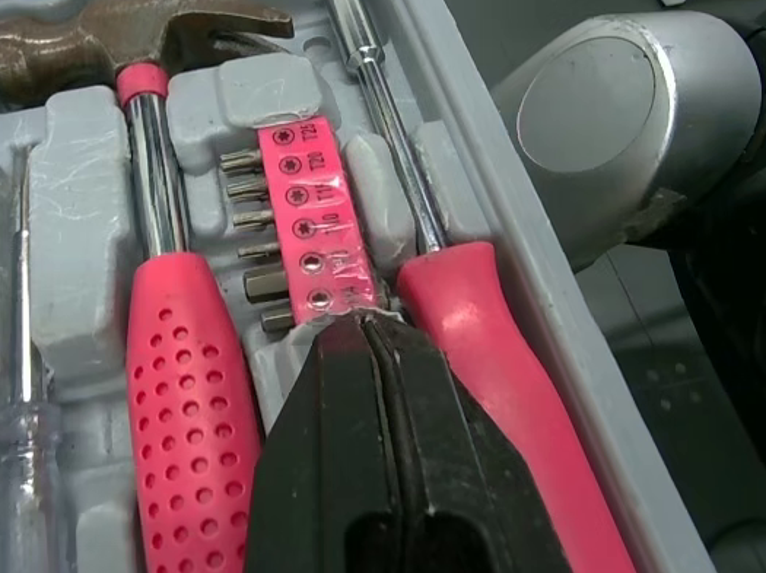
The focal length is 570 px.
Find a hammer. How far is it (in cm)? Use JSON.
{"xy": [161, 217], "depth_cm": 11.0}
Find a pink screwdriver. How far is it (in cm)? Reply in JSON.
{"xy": [472, 306], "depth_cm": 9.2}
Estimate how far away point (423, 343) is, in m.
0.085
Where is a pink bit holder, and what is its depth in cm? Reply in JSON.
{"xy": [299, 217], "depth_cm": 10.6}
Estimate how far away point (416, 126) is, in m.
0.116
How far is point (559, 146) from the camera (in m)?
0.245
